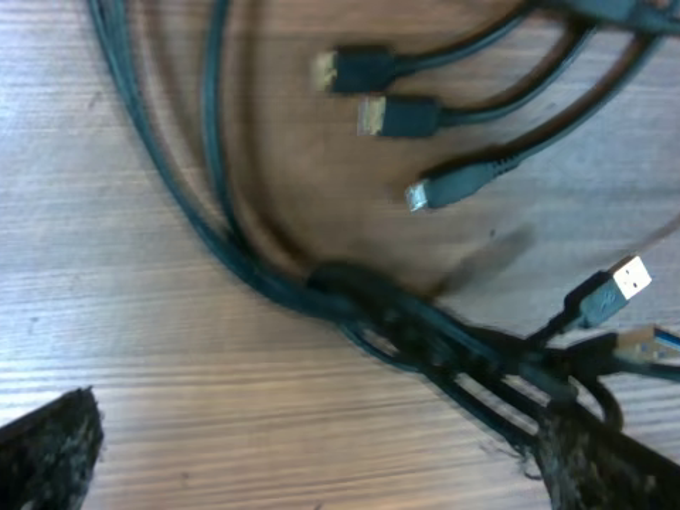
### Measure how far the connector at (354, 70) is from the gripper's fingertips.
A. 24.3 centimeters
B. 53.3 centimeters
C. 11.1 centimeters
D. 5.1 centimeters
C

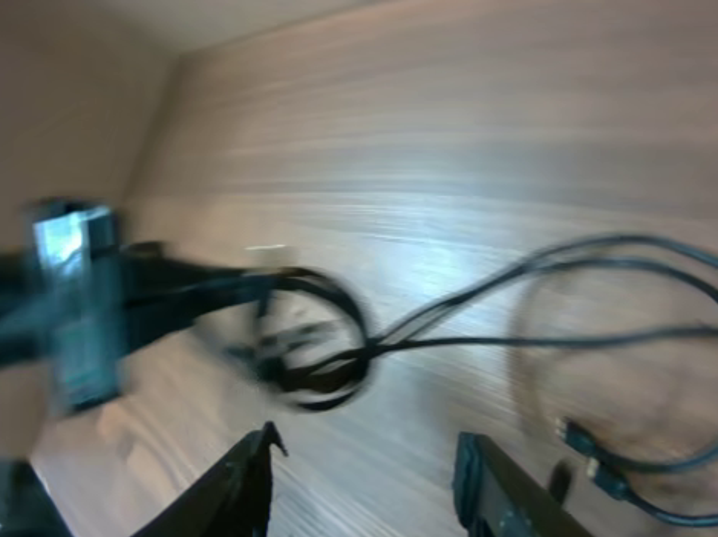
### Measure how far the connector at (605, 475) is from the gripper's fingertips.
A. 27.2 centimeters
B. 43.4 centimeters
A

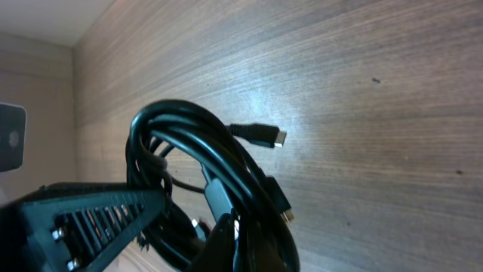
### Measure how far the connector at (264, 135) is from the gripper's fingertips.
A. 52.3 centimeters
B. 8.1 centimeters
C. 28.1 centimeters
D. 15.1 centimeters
B

